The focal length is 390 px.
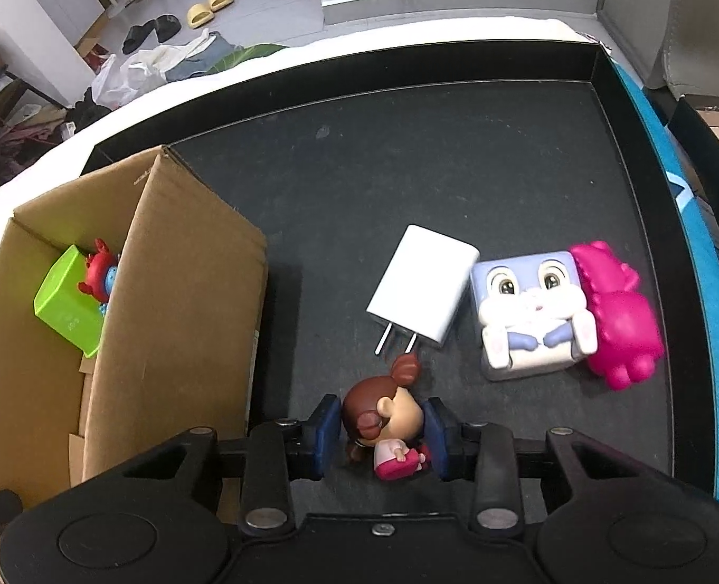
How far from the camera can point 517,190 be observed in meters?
0.199

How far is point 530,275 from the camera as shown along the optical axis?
146mm

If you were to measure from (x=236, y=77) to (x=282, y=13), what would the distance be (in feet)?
4.082

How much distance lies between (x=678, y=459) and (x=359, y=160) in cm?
24.4

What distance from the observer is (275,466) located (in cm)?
7.6

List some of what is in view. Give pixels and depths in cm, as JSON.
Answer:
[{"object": "cardboard box", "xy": [176, 300], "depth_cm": 13.2}, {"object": "black tray", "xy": [424, 137], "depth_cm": 22.6}, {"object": "white charger", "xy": [424, 285], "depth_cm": 17.5}, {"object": "pink toy", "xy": [622, 316], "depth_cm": 13.1}, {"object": "bunny cube", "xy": [530, 314], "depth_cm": 13.9}]

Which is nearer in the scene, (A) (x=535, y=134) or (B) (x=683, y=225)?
(B) (x=683, y=225)

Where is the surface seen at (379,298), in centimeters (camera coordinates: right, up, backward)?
(0.9, -0.3, -17.8)

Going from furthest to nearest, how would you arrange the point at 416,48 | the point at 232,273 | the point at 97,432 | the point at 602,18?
the point at 602,18 > the point at 416,48 > the point at 232,273 > the point at 97,432

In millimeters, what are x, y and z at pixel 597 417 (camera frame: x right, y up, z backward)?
(110, -57, -152)

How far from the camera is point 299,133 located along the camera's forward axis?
25.4cm

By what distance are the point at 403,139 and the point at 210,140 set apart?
0.154 m

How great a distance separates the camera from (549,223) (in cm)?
18.9

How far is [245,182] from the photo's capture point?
0.251m

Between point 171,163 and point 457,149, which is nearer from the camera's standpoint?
point 171,163

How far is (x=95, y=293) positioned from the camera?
0.584 feet

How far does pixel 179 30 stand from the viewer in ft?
4.382

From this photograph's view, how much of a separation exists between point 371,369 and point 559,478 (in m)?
0.123
